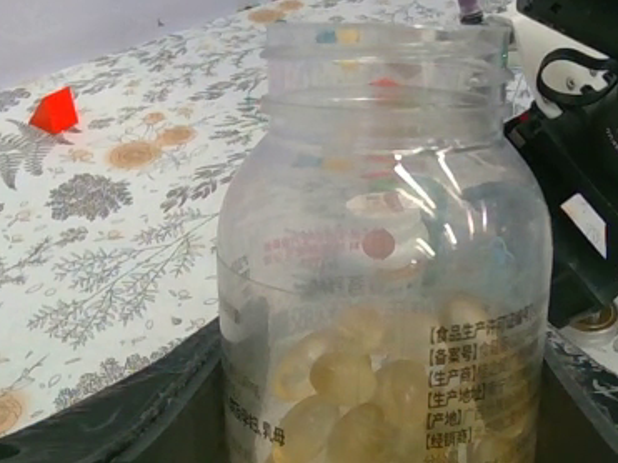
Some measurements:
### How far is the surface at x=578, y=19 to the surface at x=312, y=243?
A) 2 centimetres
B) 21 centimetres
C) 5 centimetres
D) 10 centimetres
B

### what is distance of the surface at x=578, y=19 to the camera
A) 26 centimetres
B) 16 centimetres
A

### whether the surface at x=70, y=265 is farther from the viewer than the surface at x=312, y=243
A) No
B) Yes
B

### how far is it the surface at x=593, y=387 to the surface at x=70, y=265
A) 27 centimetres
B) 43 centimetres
B

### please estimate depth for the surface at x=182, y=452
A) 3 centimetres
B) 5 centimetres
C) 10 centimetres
C

